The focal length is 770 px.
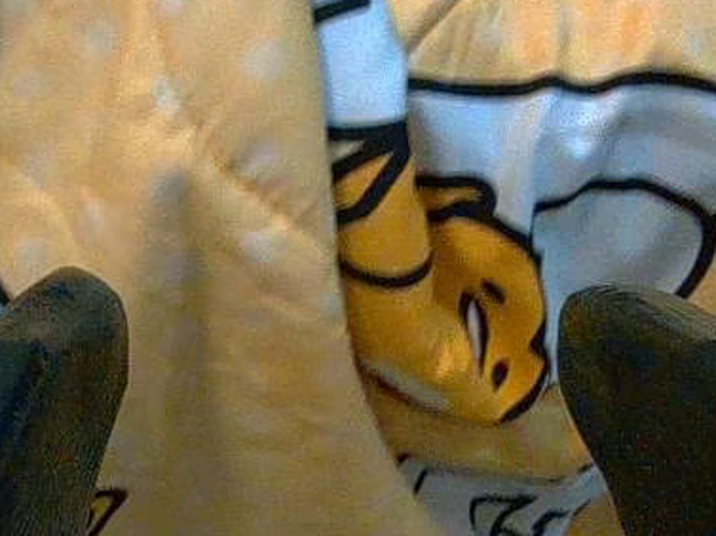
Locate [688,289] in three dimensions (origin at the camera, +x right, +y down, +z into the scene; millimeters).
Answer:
(121, 8, 300)

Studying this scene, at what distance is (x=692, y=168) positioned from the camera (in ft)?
0.883

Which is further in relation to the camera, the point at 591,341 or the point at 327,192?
the point at 327,192

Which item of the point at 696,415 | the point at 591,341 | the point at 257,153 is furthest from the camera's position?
the point at 257,153

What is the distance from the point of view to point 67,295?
9.1 centimetres

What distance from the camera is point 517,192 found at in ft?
0.835

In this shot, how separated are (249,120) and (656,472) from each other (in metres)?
0.137

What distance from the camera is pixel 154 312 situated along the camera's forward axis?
0.207 m

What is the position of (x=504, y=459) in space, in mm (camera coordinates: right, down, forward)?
(58, 77, 324)

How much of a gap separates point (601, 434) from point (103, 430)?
0.061 metres

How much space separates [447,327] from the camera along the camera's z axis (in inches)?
10.54

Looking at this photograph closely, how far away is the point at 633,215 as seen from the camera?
27.2 cm

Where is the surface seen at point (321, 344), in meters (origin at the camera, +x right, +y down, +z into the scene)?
(-0.011, 0.022, 0.226)

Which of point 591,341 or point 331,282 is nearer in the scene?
point 591,341

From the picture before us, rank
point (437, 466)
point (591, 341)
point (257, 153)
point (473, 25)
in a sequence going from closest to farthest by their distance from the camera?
point (591, 341) → point (257, 153) → point (473, 25) → point (437, 466)

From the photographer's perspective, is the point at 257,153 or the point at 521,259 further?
the point at 521,259

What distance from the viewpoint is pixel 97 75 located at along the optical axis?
0.641 ft

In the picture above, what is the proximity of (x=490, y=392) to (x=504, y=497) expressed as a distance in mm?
133

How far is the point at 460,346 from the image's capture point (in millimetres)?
271

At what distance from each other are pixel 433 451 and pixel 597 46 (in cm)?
15.9

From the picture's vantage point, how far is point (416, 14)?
23.7 cm

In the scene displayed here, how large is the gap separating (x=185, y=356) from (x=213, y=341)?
1.0 centimetres

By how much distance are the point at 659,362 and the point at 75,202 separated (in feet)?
0.525
